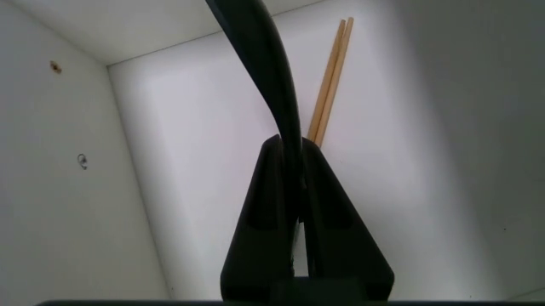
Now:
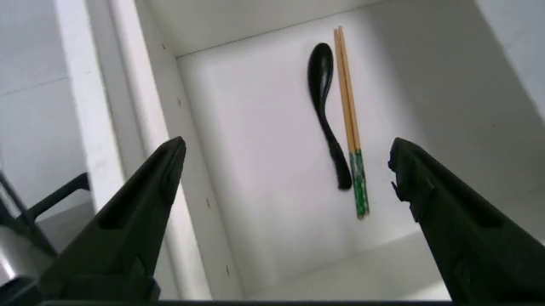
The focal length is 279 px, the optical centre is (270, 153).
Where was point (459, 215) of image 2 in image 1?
on the gripper
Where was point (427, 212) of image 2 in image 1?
on the gripper
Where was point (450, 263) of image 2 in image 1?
on the gripper
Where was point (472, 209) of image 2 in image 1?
on the gripper
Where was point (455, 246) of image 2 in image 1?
on the gripper
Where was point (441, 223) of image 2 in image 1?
on the gripper
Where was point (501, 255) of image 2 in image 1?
on the gripper
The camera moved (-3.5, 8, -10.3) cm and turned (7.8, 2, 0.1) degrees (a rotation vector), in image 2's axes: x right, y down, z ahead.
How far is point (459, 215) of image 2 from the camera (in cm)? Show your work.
Same point in image 1: it moves with the camera, so can't triangulate
Estimated depth ≈ 7.7 cm
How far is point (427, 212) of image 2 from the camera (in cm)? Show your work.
Same point in image 1: it moves with the camera, so can't triangulate
Estimated depth ≈ 9.4 cm
